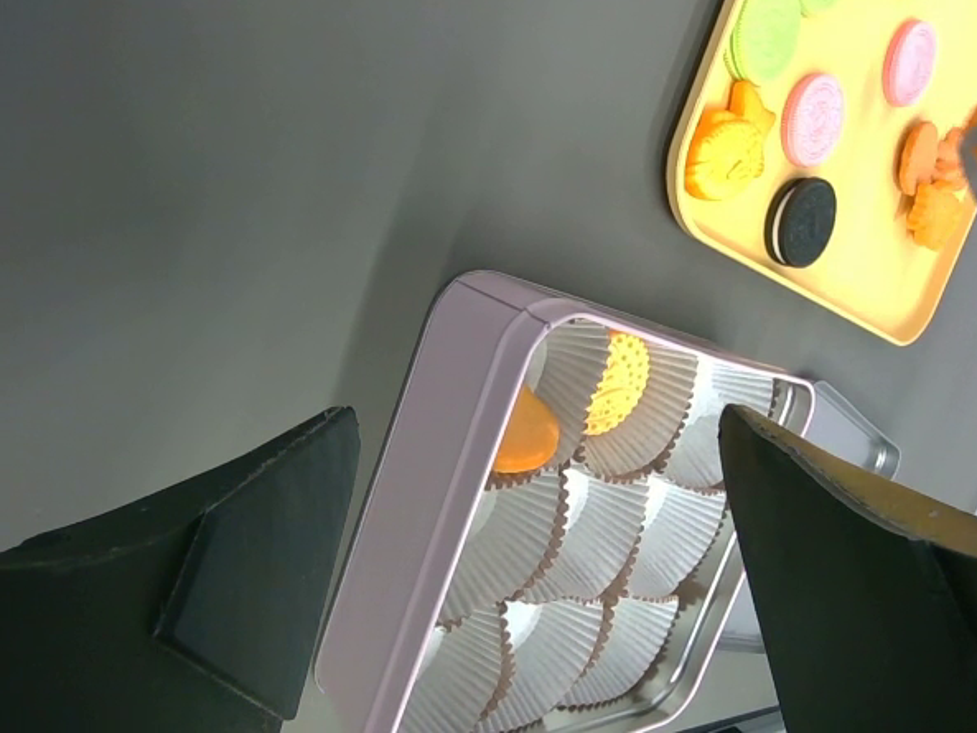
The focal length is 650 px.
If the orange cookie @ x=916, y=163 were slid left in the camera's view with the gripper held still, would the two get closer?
yes
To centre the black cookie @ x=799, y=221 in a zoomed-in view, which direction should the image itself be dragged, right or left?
left
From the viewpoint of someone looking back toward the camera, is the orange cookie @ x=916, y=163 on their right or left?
left
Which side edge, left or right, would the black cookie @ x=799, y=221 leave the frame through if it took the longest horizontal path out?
left
